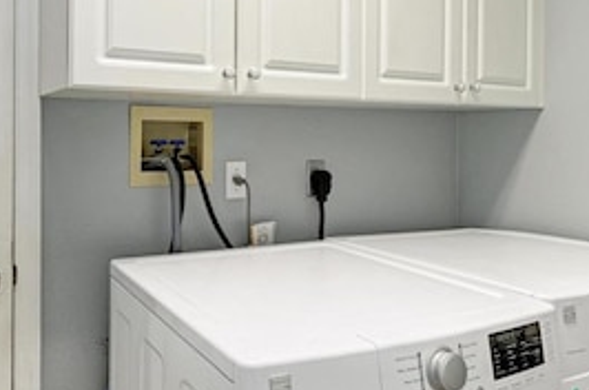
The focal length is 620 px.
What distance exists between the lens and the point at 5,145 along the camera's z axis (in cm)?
138

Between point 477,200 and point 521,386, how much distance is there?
1.23 meters

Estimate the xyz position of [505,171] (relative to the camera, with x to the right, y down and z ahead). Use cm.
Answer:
(70, -9, 225)

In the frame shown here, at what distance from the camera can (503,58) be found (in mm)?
1991

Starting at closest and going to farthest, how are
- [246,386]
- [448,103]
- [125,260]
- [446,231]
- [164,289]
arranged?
1. [246,386]
2. [164,289]
3. [125,260]
4. [448,103]
5. [446,231]

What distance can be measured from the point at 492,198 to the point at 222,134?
3.40 feet

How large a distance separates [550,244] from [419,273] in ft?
2.00

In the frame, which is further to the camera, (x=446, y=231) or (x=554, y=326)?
(x=446, y=231)

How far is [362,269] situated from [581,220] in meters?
0.87

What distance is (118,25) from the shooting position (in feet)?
4.05

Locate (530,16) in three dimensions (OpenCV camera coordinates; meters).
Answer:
(0.73, -0.57, 2.05)

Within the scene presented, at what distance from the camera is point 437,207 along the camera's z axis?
238 cm

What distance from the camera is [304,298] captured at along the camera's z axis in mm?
1265

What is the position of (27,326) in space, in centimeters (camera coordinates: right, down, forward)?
(-65, 32, 146)

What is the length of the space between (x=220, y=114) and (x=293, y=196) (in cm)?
37

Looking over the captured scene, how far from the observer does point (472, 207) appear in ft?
7.79

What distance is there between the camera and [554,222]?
2.12 meters

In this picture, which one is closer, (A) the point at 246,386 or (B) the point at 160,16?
(A) the point at 246,386

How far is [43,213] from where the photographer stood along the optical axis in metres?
1.49

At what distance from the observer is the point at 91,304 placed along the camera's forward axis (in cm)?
159

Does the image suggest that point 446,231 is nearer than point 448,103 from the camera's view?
No

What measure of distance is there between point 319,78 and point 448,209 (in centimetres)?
103

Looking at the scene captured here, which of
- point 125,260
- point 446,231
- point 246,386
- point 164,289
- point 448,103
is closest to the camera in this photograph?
point 246,386
